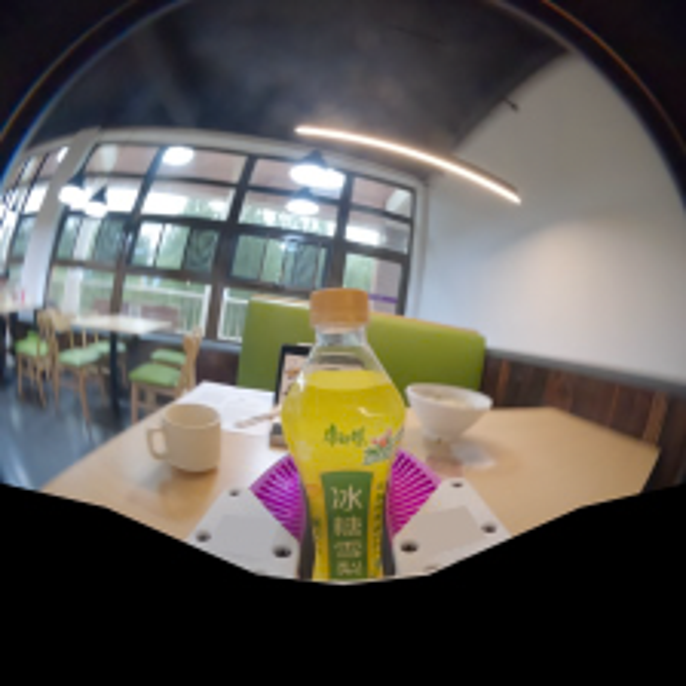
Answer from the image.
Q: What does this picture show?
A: A bottle of yellow drink with an orange cap stands in front of the camera, with a mug and a bowl on a wooden table in a room with green seats and large windows.
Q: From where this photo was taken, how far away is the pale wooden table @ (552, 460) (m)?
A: 0.40m
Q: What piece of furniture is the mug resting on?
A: A wooden table
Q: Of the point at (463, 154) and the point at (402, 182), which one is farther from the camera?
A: the point at (402, 182)
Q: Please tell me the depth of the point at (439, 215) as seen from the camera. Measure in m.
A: 2.70m
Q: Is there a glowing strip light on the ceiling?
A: Yes, there is
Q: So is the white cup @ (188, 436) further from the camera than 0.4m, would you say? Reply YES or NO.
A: NO
